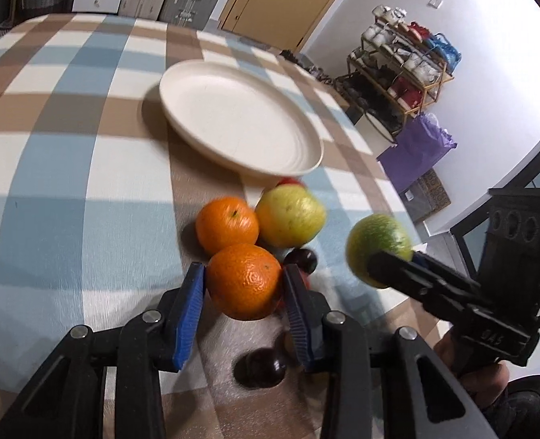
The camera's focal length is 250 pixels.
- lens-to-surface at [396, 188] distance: 154.9 cm
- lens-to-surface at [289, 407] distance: 15.2 cm
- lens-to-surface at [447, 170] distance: 144.0 cm
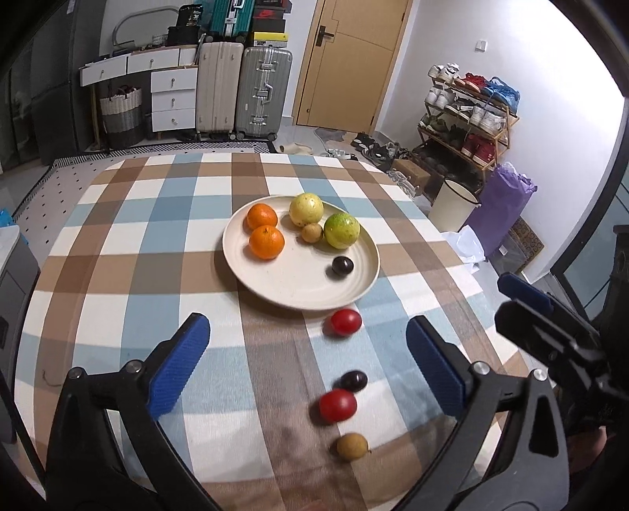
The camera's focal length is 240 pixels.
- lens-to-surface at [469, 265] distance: 124.3 cm
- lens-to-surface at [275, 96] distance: 163.4 cm
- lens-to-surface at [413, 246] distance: 43.6 cm
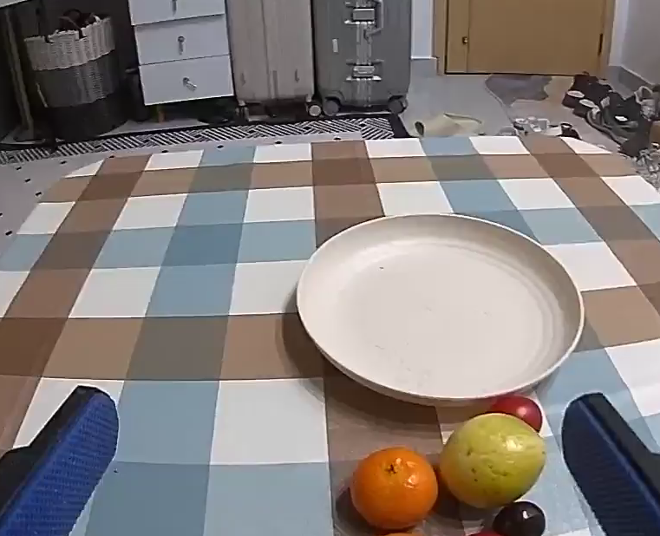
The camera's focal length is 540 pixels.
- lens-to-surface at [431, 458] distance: 31.4 cm
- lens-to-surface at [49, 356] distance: 38.7 cm
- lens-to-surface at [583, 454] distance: 9.2 cm
